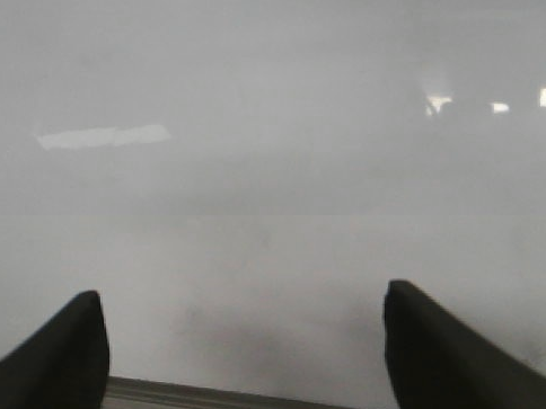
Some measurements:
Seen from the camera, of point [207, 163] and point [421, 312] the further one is point [207, 163].
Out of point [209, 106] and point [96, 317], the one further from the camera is point [209, 106].
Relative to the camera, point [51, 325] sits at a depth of 103 mm.
